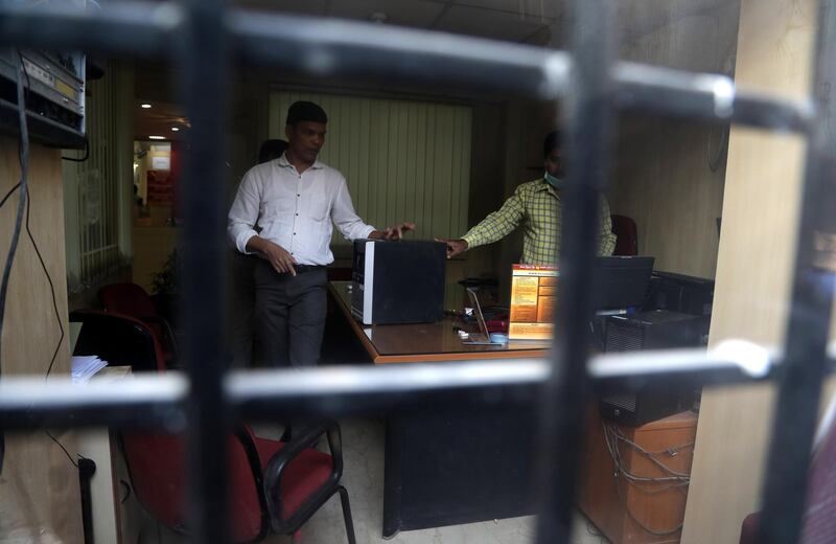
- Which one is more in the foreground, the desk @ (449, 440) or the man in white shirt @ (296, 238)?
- The desk.
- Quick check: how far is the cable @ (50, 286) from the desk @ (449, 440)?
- Roughly 1.42 m.
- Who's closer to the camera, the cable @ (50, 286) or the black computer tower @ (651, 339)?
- The cable.
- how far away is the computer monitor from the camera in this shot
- Roughly 2.22 m.
